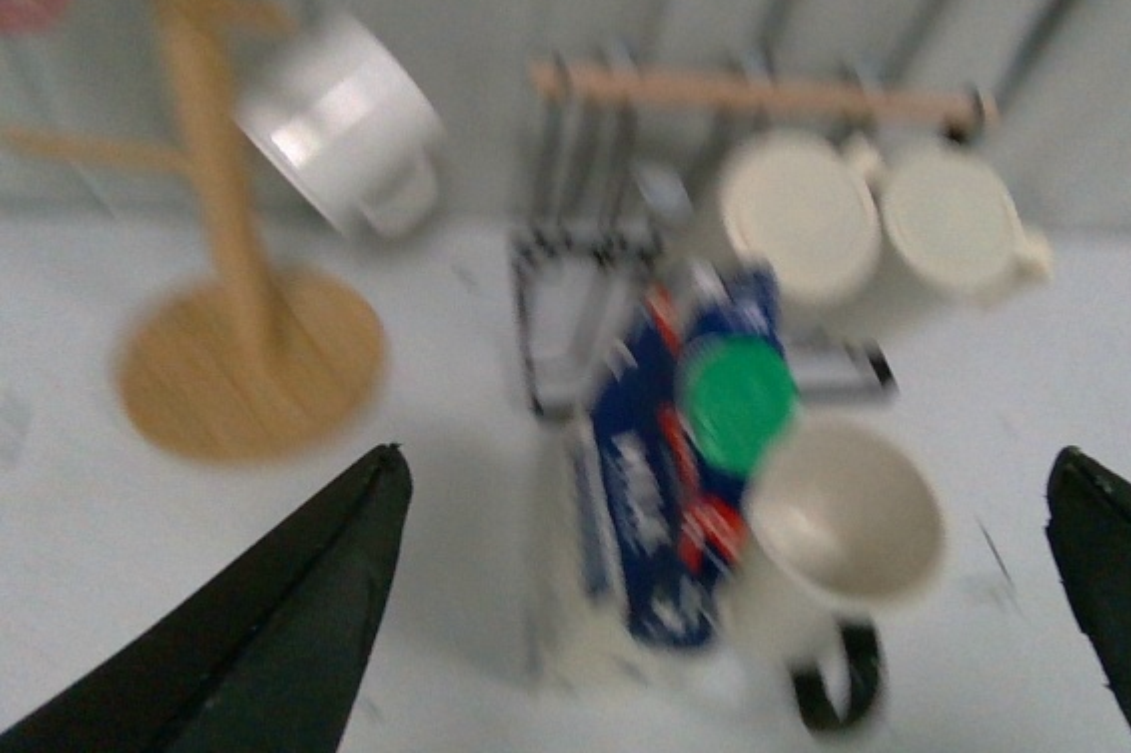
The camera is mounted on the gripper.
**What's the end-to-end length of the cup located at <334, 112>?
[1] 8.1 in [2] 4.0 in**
2

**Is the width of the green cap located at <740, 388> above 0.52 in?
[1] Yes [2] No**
1

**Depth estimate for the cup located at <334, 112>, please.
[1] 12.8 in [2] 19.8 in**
1

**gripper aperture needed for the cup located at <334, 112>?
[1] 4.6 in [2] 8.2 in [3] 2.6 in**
3

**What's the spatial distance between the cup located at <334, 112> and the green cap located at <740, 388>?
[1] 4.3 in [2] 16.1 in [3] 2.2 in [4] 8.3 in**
4

